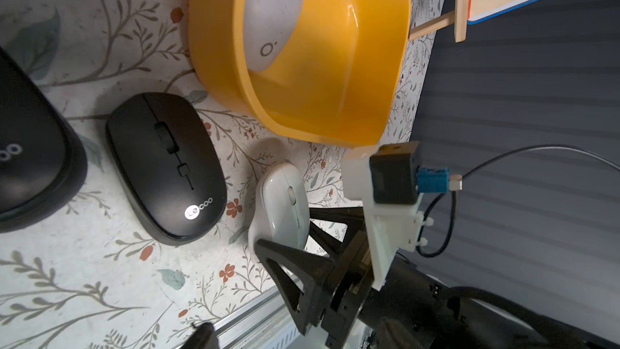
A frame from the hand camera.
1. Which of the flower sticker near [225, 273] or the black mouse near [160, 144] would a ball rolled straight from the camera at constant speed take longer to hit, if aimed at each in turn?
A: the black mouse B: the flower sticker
B
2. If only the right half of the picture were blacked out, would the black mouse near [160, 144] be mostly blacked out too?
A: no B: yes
A
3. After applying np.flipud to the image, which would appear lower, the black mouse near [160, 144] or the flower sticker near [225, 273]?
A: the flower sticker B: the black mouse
B
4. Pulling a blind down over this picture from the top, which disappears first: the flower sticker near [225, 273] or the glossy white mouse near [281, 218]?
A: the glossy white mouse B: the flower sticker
A
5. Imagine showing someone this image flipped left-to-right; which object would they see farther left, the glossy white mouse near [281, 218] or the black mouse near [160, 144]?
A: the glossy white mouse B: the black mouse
A
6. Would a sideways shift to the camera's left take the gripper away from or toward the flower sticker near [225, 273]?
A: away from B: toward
B
